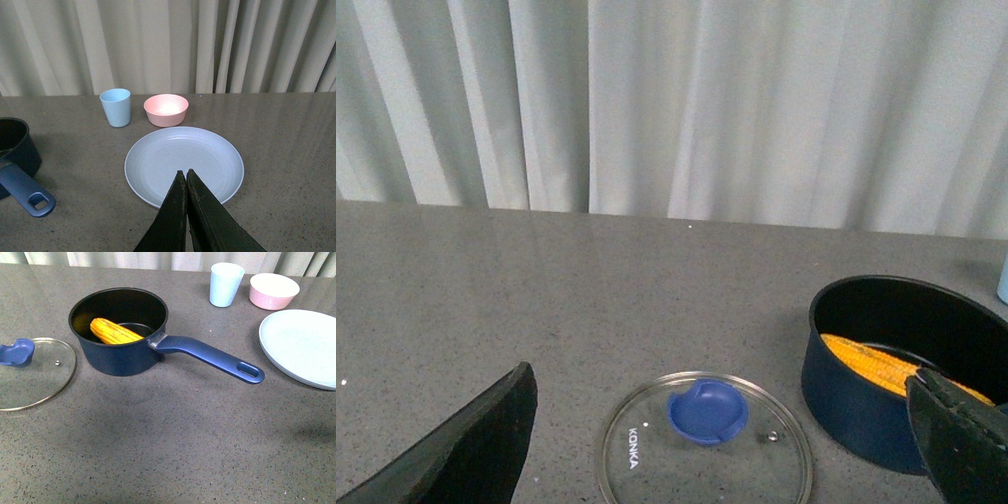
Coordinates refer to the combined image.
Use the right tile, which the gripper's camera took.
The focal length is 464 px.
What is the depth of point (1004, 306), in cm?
54.9
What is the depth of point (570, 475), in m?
0.344
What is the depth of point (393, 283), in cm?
57.8
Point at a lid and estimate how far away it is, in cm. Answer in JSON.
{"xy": [704, 464], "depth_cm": 35.2}
